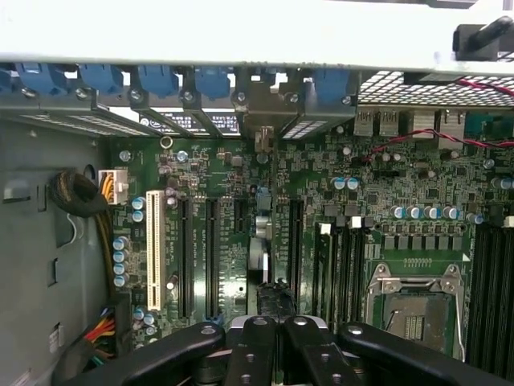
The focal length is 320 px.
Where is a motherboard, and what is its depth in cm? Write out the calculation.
Location: (359, 231)
Edge pixels: (115, 232), (474, 245)
Size in the image = sqrt((474 - 115)^2 + (245 - 232)^2) = 359 px
True size ≈ 27.3 cm
Depth = focal length * true size / size in the image = 320 * 27.3 / 359 = 24.3 cm
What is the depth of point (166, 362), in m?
0.084
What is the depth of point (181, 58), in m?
0.080
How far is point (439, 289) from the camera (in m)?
0.241
